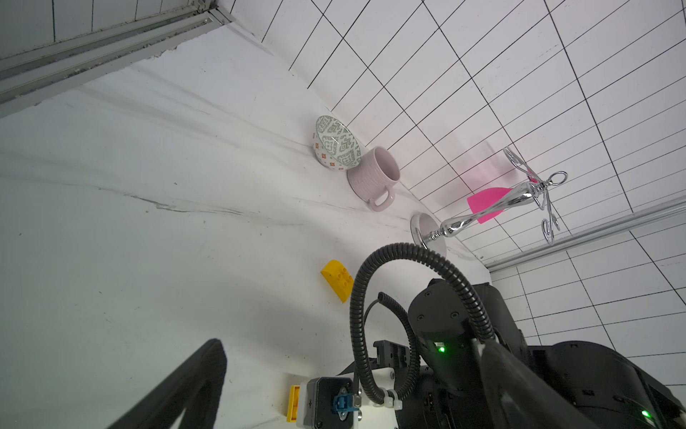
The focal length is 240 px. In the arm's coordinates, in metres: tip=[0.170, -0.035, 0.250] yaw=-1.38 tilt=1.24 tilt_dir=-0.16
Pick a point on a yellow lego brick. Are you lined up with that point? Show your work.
Yellow lego brick: at (339, 279)
Going straight down, the gripper lands at: (183, 382)
Gap right in the picture ≈ 0.173 m
Gap up in the picture ≈ 0.137 m
Picture right, in the arm's axes = (cos(yaw), sin(yaw)) = (cos(-1.38), sin(-1.38)) = (0.190, -0.982)
Picture up, in the arm's axes = (-sin(yaw), cos(yaw)) = (0.982, 0.190)
Move = gap right × picture right + gap up × picture up = 0.173 × (0.190, -0.982) + 0.137 × (0.982, 0.190) = (0.167, -0.144) m
Target = tip + move = (0.170, -0.035) + (0.167, -0.144) = (0.337, -0.179) m
Length of the move = √(0.167² + (-0.144)²) = 0.221 m
Lined up (within 0.02 m)? 0.221 ≥ 0.02, so no
